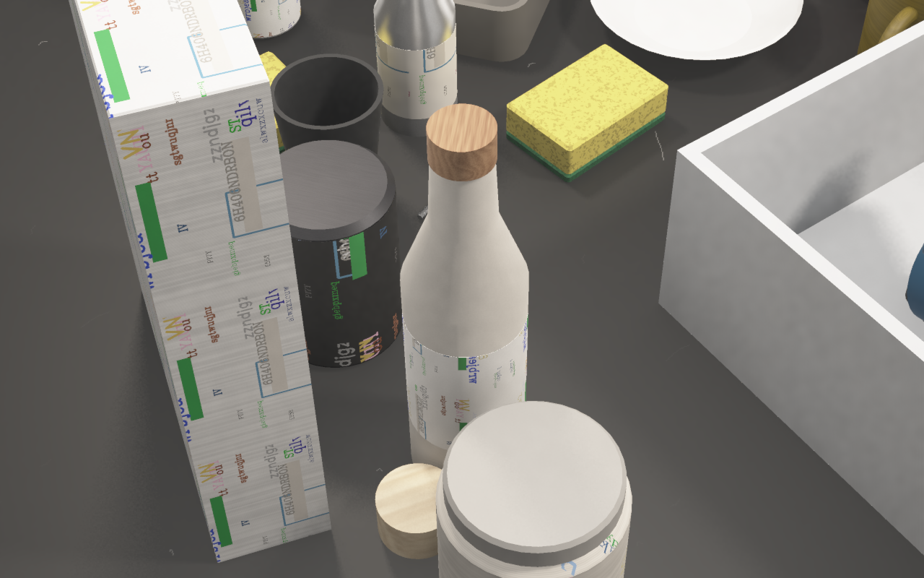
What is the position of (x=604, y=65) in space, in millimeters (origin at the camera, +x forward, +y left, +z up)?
(987, -91, 142)

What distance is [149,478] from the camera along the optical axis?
816 millimetres

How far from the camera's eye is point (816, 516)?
79.5cm

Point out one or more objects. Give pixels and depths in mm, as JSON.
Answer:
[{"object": "box", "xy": [212, 255], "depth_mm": 624}, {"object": "jar", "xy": [533, 497], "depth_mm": 680}]

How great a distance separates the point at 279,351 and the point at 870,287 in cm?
38.3

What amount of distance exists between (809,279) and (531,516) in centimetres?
19.1

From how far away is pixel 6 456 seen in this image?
2.714 ft

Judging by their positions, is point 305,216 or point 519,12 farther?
point 519,12

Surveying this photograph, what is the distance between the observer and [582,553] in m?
0.673

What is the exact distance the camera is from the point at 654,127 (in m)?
0.991

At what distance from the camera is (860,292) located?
73.6 cm

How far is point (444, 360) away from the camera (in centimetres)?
72.4

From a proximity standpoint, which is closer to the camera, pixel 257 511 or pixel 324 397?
pixel 257 511

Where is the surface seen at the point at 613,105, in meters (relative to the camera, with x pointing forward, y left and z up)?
(0.962, -0.094, 0.114)

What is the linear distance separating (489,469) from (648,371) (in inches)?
7.72

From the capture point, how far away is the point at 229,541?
77.1 centimetres

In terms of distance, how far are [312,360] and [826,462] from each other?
0.925 feet

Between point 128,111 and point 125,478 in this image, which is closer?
point 128,111
